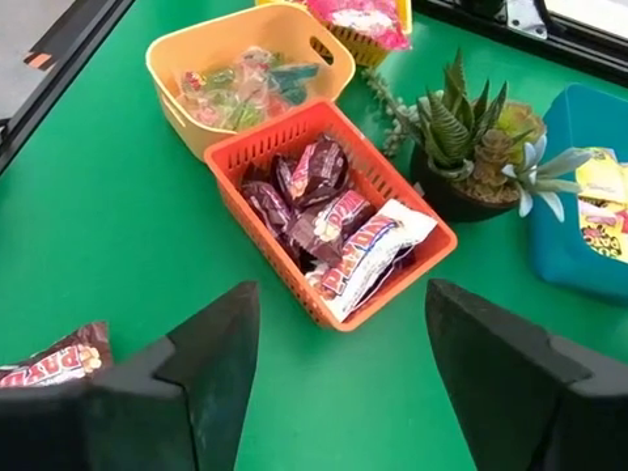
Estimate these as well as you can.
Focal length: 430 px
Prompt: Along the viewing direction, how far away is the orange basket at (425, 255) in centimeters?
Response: 30.8

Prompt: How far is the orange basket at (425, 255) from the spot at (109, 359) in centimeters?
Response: 21.8

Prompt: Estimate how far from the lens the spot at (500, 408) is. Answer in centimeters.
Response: 7.5

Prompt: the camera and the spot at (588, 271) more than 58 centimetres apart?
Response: No

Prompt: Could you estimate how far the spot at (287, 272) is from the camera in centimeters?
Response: 28.1

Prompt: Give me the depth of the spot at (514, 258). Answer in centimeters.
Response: 37.5

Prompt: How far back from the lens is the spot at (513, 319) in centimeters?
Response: 8.1

